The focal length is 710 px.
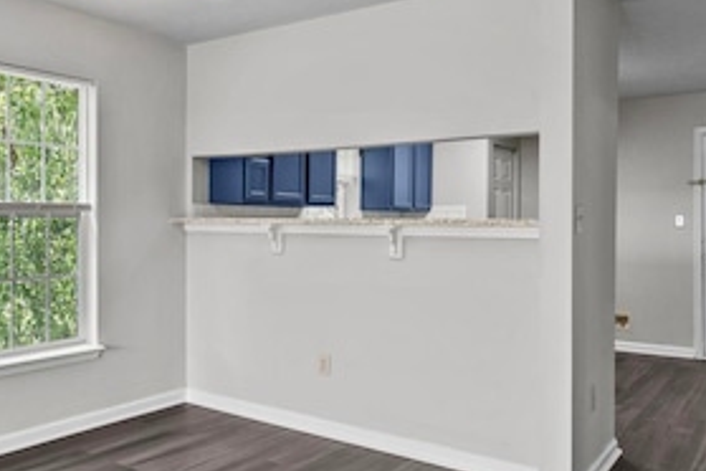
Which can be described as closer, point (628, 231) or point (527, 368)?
point (527, 368)

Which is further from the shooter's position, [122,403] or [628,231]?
[628,231]

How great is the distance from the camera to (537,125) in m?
3.73

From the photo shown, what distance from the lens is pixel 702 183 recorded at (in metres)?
7.28

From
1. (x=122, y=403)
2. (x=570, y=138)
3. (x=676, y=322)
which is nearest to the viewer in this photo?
(x=570, y=138)

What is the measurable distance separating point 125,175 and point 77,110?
0.52m

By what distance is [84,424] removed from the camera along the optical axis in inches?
159

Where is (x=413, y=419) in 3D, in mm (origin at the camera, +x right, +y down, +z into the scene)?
(287, 1005, 4082)

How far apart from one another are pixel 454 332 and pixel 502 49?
1469mm

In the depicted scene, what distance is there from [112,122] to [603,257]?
113 inches

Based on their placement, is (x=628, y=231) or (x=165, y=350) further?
(x=628, y=231)

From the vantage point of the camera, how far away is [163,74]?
4639 mm

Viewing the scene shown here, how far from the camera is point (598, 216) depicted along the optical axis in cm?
396

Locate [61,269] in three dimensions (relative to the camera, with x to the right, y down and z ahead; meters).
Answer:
(-1.74, 0.20, 3.96)

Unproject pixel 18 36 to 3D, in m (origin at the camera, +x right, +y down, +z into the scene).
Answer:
(-1.83, -1.10, 3.58)

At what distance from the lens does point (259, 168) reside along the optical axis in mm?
4855

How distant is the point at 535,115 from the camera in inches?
147

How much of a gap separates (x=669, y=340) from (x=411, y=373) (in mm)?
4221

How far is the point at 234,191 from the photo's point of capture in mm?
4877

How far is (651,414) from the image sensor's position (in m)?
5.26

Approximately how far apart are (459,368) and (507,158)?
8.37 ft

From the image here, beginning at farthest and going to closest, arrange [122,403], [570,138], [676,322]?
[676,322] > [122,403] > [570,138]

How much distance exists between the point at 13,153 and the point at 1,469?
169 centimetres
